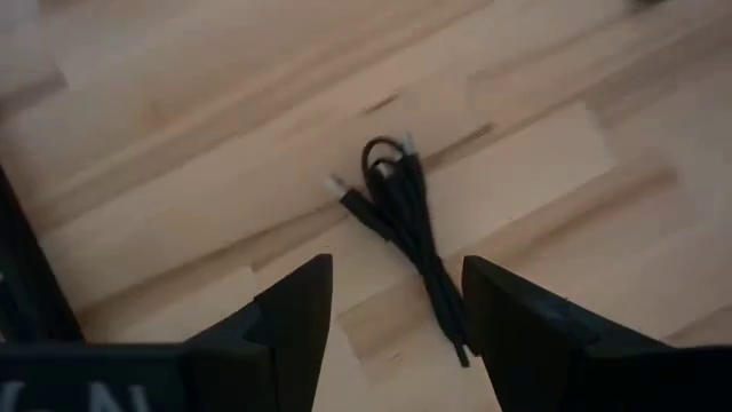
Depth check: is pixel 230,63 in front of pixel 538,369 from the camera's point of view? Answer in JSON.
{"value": false}
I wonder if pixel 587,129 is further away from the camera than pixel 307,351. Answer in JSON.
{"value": true}
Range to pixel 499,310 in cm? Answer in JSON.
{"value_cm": 8.2}
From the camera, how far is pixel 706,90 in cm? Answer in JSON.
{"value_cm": 20.0}
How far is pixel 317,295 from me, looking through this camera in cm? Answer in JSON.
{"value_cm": 8.4}
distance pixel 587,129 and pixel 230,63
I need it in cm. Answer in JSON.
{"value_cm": 19.6}
